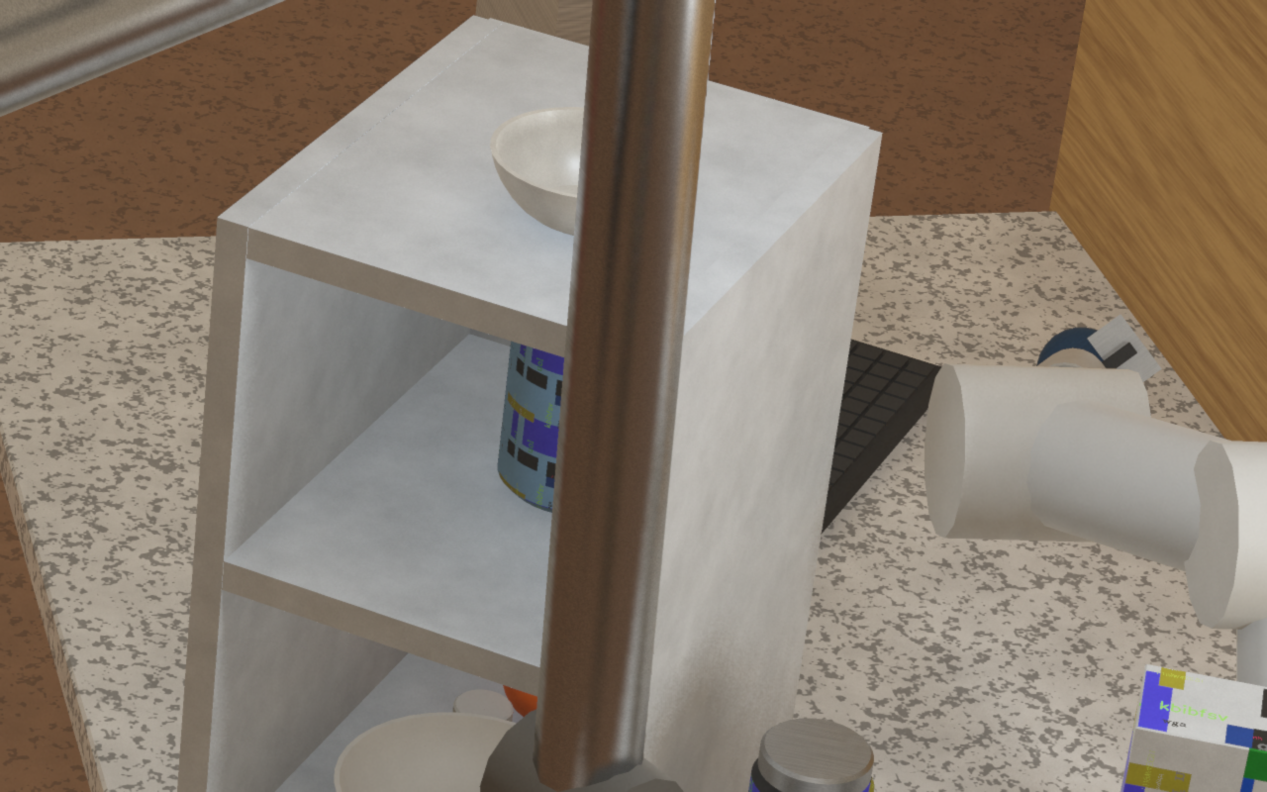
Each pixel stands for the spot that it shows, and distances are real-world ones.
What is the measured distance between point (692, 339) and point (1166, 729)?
0.300 meters

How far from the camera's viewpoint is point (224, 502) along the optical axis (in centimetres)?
226.3

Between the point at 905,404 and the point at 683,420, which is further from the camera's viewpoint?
the point at 905,404

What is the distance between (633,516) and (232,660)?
0.361 m

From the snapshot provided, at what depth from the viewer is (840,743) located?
231.9cm

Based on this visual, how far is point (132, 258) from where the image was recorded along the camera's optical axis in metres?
3.012

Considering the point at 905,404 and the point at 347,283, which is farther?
the point at 905,404

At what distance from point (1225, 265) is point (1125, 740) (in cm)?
45.2

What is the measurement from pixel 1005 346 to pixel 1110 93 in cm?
21.7

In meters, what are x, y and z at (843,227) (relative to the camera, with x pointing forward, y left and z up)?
(2.342, -0.113, 0.091)

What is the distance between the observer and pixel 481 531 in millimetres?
2335

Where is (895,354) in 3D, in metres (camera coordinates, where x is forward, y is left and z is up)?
(2.976, -0.179, 0.028)

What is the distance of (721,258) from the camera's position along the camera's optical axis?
2209mm

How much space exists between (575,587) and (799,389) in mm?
315

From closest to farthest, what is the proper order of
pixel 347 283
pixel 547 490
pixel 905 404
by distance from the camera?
1. pixel 347 283
2. pixel 547 490
3. pixel 905 404

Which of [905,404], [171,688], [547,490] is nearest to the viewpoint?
[547,490]

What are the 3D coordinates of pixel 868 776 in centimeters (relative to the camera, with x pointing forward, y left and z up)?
(230.7, -12.4, -20.1)

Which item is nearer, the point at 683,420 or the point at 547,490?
the point at 683,420

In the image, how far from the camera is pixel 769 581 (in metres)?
2.411

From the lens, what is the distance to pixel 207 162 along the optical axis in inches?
193.88

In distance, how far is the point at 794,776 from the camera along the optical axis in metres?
2.290

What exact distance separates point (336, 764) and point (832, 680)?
336mm

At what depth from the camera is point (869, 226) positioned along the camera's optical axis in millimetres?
3179
